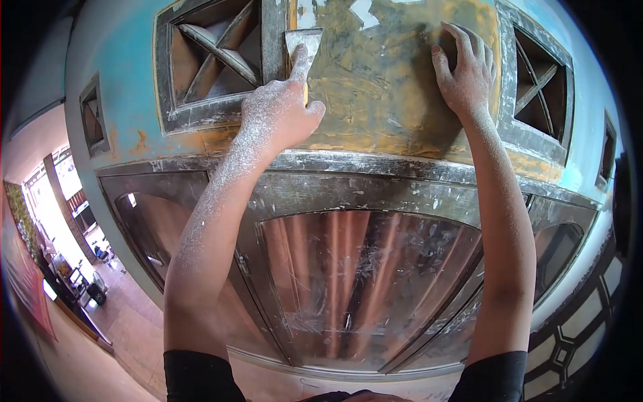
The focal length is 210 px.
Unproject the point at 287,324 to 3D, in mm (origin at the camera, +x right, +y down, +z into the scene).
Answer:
(-110, 500, 749)

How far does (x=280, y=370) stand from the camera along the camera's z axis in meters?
1.381

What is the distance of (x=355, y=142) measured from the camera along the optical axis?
1.021 feet

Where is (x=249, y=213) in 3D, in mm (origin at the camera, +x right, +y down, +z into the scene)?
(-143, 20, 447)

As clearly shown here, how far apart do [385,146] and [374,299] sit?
756mm

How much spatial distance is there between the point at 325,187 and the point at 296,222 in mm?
382

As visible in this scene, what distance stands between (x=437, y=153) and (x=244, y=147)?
11.57 inches

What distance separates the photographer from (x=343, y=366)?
147.2 centimetres

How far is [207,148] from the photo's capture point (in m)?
0.359

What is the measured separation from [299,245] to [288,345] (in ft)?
2.035

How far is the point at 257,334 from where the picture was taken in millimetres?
1610

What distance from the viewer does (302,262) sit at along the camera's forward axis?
0.854m

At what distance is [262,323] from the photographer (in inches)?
30.73

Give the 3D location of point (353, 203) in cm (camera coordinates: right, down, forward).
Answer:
(7.5, -0.2, 38.3)

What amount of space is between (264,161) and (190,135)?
0.250 meters

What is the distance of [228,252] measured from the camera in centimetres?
24.4

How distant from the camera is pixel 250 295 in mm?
646

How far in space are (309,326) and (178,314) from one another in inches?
26.55
